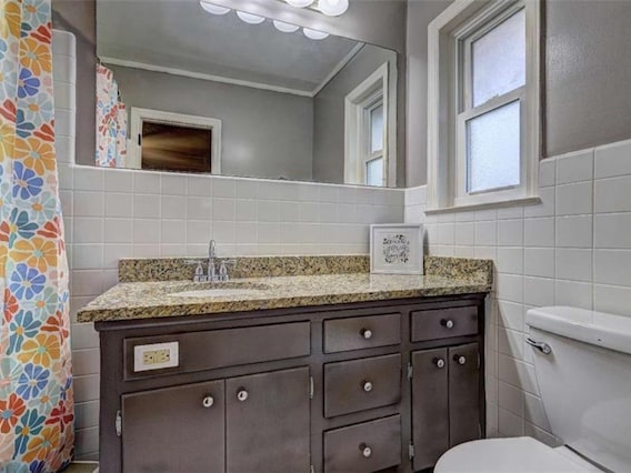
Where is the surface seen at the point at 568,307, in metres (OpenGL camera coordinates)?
(0.82, -0.23, -1.17)

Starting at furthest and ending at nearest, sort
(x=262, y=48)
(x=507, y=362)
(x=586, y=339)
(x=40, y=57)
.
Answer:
1. (x=262, y=48)
2. (x=507, y=362)
3. (x=40, y=57)
4. (x=586, y=339)

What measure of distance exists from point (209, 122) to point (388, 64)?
3.43 feet

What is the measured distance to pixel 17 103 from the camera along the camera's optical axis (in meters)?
1.12

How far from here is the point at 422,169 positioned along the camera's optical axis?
1.83 meters

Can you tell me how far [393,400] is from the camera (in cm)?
126

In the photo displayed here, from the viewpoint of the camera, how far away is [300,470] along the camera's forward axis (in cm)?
111

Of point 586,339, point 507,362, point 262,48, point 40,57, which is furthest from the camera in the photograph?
point 262,48

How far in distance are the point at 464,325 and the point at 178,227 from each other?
123 cm

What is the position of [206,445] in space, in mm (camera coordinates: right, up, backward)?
(-312, -595, -984)

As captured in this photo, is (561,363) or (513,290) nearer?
(561,363)

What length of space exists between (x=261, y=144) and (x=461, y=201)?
3.26ft

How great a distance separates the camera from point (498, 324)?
1.44 meters

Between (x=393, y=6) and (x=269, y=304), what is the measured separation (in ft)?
5.93

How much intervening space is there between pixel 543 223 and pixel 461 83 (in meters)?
0.86

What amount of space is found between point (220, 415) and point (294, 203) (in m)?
0.99

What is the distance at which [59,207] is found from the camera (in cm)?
120

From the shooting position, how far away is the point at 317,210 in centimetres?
175

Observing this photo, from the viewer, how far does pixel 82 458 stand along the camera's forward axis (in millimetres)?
1316

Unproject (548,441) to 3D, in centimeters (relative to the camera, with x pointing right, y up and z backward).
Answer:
(81, -71, -125)

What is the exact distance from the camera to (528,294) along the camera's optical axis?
1312 millimetres

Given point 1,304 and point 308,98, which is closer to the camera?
point 1,304
